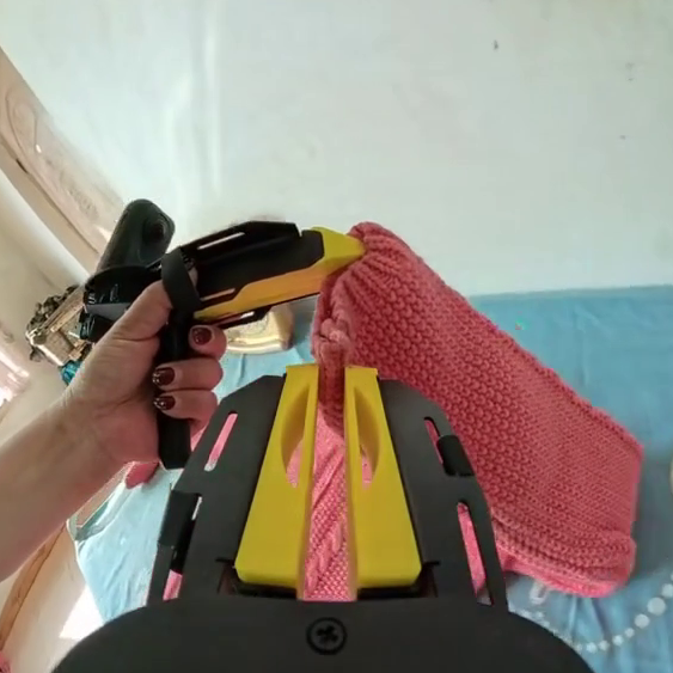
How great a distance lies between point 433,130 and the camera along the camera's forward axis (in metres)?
0.435

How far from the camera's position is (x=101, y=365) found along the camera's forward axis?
0.144m

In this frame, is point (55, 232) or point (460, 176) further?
point (55, 232)

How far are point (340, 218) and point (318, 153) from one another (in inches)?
5.17

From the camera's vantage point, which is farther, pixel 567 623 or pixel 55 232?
pixel 55 232

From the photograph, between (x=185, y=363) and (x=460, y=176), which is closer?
(x=185, y=363)

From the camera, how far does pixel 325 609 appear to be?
4.3 cm

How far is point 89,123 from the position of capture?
2.299 feet

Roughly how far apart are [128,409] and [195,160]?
2.354 ft

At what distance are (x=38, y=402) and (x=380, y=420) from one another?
3070mm

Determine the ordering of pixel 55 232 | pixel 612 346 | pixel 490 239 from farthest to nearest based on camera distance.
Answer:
pixel 55 232, pixel 490 239, pixel 612 346

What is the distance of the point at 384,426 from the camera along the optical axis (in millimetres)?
89

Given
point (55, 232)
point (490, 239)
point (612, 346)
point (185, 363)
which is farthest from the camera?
point (55, 232)

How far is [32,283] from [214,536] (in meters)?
3.105

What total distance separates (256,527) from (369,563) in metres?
0.025

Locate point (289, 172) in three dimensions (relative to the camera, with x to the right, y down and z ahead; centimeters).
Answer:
(-8.8, -31.7, 60.4)

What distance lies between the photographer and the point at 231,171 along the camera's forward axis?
66.2 cm

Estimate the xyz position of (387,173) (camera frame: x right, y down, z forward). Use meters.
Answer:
(0.085, -0.271, 0.522)

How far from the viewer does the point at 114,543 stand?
1.987ft

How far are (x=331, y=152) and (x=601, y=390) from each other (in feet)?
1.784

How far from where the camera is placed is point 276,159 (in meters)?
0.596

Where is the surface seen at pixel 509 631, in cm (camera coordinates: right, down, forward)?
(3.1, 4.9, 3.8)

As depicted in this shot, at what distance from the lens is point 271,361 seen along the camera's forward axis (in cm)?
81.7
